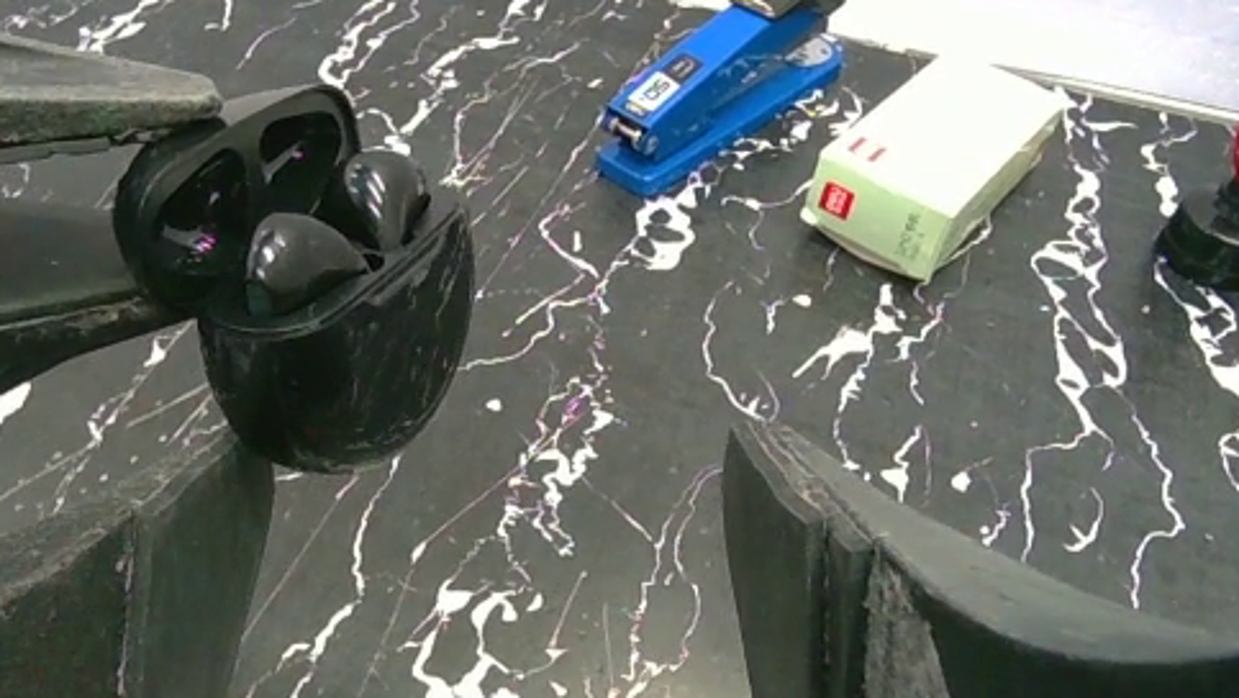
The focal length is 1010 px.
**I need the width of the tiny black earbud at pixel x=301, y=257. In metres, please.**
0.013 m

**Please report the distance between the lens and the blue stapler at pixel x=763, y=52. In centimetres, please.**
44.1 cm

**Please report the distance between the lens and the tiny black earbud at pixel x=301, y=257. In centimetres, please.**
12.4 cm

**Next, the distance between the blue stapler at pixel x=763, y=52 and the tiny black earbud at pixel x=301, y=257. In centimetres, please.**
35.8 cm

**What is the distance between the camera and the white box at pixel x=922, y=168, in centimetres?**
37.9 cm

